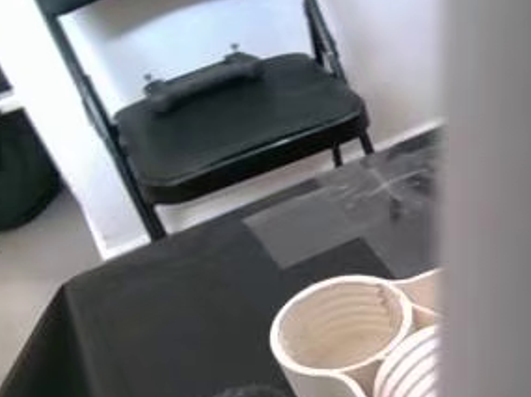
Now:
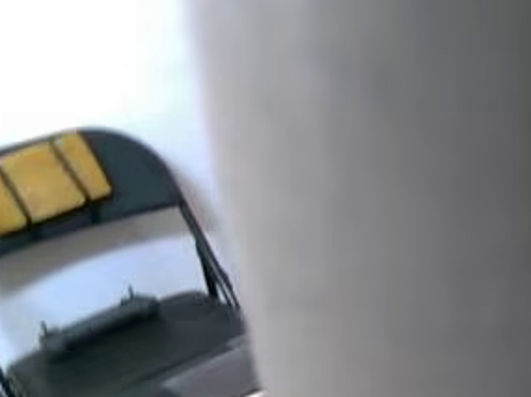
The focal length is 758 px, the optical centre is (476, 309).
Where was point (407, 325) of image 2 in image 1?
out of view
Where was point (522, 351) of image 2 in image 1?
out of view
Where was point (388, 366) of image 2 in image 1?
out of view
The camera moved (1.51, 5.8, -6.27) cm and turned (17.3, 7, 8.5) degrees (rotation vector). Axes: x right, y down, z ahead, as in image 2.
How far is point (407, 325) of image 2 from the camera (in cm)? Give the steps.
Same point in image 1: out of view, so can't triangulate
Depth by eye ≈ 4.7 cm
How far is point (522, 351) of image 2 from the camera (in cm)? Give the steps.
Same point in image 1: out of view, so can't triangulate
Depth by eye ≈ 4.4 cm
